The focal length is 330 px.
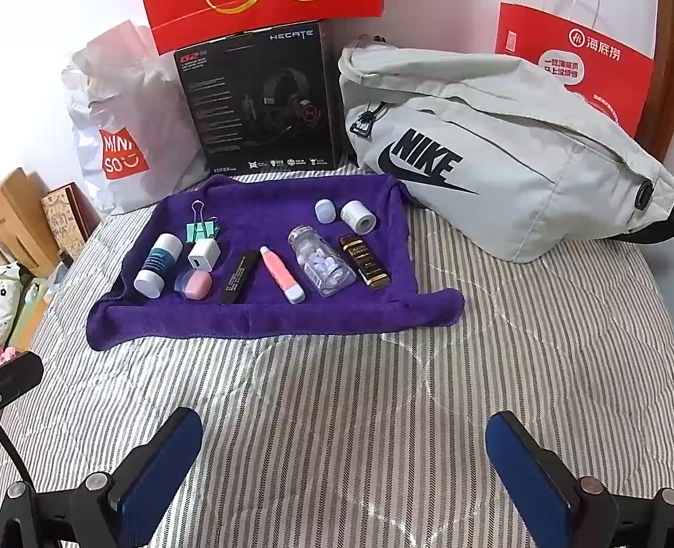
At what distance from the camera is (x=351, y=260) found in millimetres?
349

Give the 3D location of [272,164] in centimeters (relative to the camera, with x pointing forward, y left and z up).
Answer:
(50.2, 10.2, 17.4)

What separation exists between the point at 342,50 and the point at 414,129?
0.503 feet

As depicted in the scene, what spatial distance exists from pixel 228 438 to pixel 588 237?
414 millimetres

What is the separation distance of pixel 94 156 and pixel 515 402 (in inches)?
25.60

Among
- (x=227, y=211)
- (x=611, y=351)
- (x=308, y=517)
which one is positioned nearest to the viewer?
(x=308, y=517)

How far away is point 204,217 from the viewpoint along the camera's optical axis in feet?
1.435

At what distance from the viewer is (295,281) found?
0.329 m

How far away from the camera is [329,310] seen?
274mm

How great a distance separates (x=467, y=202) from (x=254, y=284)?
242mm

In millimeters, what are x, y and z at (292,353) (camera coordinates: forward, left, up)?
(293, 40, -71)

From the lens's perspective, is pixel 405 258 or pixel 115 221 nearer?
pixel 405 258

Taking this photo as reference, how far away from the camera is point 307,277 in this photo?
0.332 m

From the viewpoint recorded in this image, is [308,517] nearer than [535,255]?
Yes

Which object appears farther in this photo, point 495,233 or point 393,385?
point 495,233

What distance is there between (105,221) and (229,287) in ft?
1.244

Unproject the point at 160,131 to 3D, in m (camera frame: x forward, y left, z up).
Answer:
(0.412, 0.258, 0.218)

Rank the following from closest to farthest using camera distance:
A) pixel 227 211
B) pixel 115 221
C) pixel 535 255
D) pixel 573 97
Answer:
pixel 573 97, pixel 535 255, pixel 227 211, pixel 115 221

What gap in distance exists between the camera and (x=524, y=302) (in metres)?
0.304

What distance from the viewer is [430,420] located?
0.238m

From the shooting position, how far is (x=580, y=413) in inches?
8.58

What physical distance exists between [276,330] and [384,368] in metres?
0.101

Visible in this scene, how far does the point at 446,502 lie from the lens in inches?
7.50
